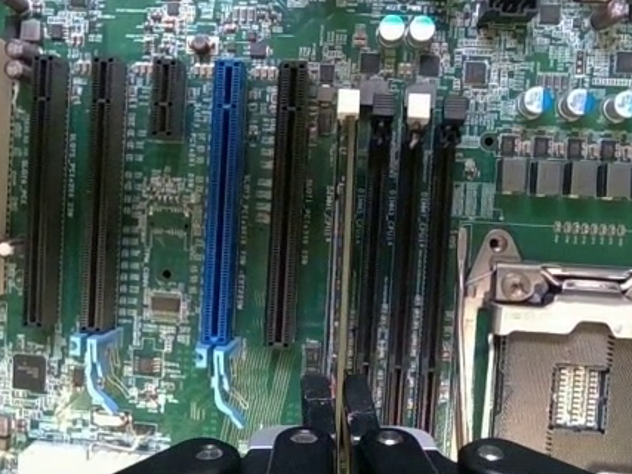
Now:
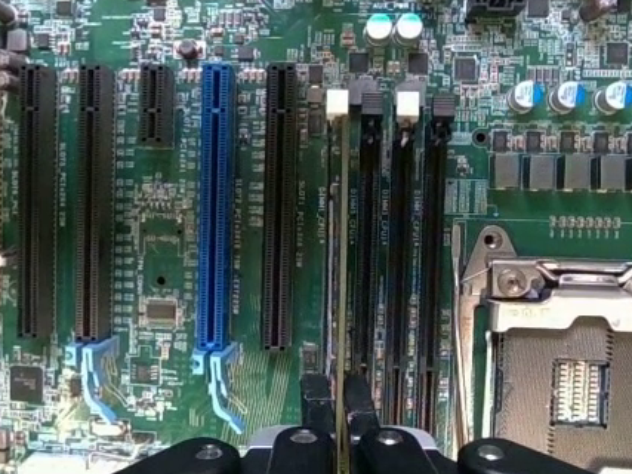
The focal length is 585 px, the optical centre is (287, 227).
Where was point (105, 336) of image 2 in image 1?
[109, 328]
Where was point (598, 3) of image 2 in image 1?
[610, 12]
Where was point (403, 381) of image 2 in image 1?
[404, 381]
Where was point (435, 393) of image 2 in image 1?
[436, 394]
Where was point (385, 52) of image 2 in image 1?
[396, 54]
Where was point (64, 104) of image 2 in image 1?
[75, 95]
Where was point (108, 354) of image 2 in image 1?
[112, 346]
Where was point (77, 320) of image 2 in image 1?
[82, 311]
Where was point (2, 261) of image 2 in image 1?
[9, 249]
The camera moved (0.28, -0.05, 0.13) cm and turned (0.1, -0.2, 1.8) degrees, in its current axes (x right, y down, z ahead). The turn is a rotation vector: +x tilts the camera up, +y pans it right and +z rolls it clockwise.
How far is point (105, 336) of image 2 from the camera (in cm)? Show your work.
In image 1: (109, 328)
Lens distortion: small
Without the rotation = (109, 328) rotated by (-0.1, 0.2, -1.8) degrees = (114, 334)
Disparity in x = 114 - 105 = 9 px, too small to triangulate
Depth by eye ≈ 19.3 cm
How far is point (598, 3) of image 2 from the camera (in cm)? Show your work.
In image 1: (610, 12)
Lens distortion: small
Without the rotation = (610, 12) rotated by (-0.1, 0.2, -1.8) degrees = (606, 3)
Disparity in x = 606 - 598 = 8 px, too small to triangulate
Depth by eye ≈ 16.9 cm
